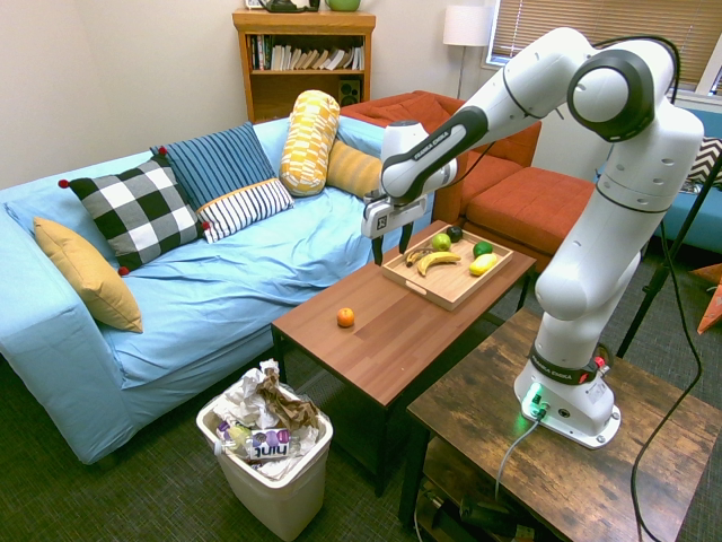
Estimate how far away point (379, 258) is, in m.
1.120
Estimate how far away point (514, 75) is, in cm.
71.7
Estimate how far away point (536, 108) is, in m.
0.734
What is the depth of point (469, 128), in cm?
76.5
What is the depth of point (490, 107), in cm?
75.3
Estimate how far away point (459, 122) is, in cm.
77.3
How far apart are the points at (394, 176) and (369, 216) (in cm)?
16.2
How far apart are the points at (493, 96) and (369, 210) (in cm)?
37.2
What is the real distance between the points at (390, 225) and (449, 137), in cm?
32.2
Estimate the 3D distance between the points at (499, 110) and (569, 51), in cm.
12.8
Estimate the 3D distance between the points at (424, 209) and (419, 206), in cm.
2.7
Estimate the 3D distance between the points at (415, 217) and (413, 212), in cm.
1.9
